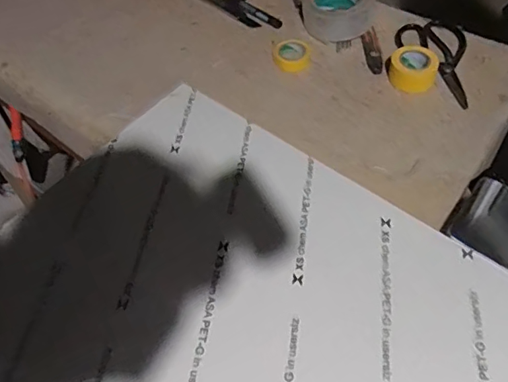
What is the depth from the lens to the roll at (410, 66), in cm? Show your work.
Edge pixels: (388, 68), (438, 68)
Actual size across the view ≈ 7.4 cm
Size in the image = 438 − 388 = 50 px
Focal length ≈ 500 px
Depth = focal length × actual size ÷ size in the image = 500 × 7.4 ÷ 50 = 74.0 cm
